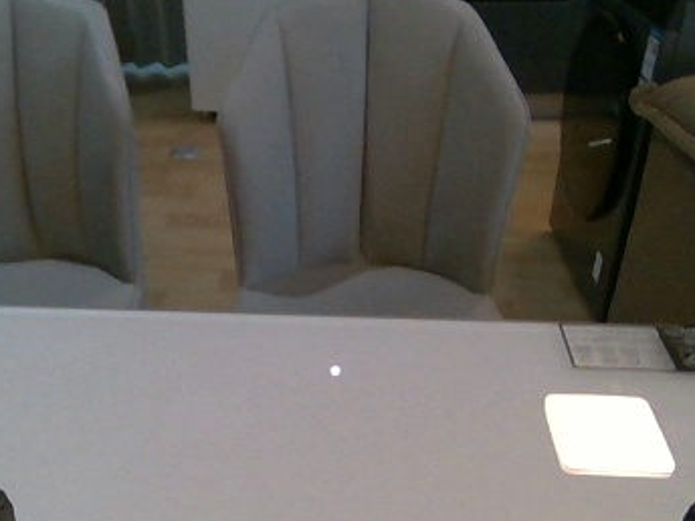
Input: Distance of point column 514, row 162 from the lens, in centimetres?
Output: Maybe 118.8 centimetres.
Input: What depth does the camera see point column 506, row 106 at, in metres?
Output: Approximately 1.169 metres.
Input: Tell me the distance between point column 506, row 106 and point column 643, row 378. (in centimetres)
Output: About 53.8 centimetres apart.
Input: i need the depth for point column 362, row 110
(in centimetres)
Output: The depth is 124.4 centimetres.
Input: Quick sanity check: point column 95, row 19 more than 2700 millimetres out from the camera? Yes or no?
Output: No.
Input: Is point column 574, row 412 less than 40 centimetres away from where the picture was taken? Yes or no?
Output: No.
